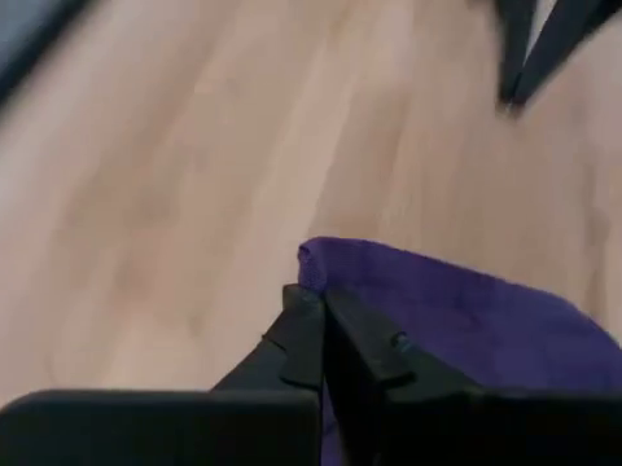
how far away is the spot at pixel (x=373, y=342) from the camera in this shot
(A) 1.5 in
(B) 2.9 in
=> B
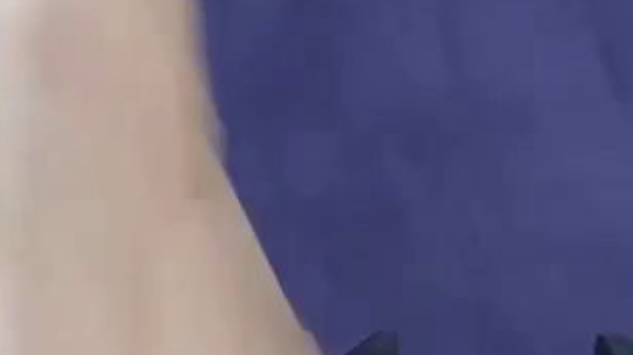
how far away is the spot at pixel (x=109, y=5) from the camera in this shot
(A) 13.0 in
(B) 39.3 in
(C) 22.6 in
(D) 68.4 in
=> A
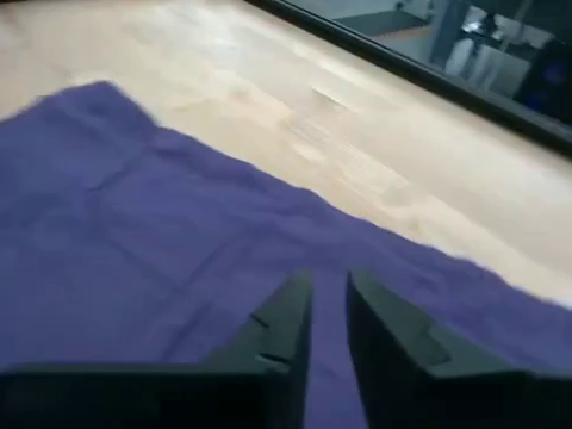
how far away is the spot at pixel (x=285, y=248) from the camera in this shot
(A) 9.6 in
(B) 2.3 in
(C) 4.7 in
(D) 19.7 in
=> A
